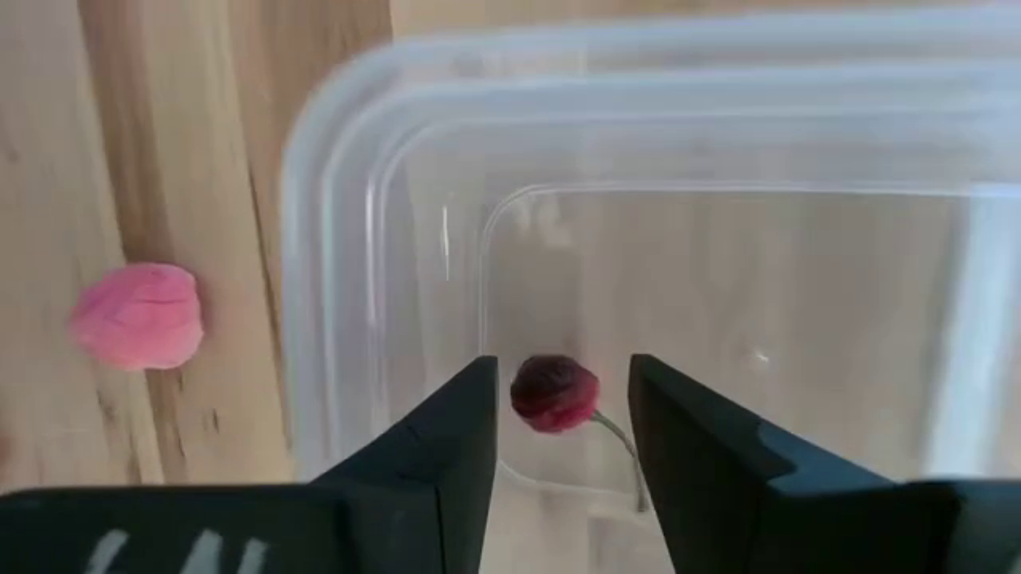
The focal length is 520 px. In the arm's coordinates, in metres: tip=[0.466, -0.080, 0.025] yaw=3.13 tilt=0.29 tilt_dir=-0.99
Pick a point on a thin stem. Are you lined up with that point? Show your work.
Thin stem: at (600, 420)
Spot straight below the gripper: (570, 361)
Error right in the image ~ 0.007 m
Error up in the image ~ -0.017 m
Image right, in the arm's axes = (cos(yaw), sin(yaw)) = (cos(3.13), sin(3.13)) = (-1.000, 0.012)
Image up, in the arm's axes = (-sin(yaw), cos(yaw)) = (-0.012, -1.000)
Move = error right * image right + error up * image up = 0.007 * (-1.000, 0.012) + (-0.017) * (-0.012, -1.000) = (-0.007, 0.017) m
New position = tip + move = (0.466, -0.080) + (-0.007, 0.017) = (0.459, -0.063) m
Distance to move = sqrt((-0.007)**2 + 0.017**2) = 0.018 m
Lined up (within 0.02 m)? 0.018 < 0.02, so yes
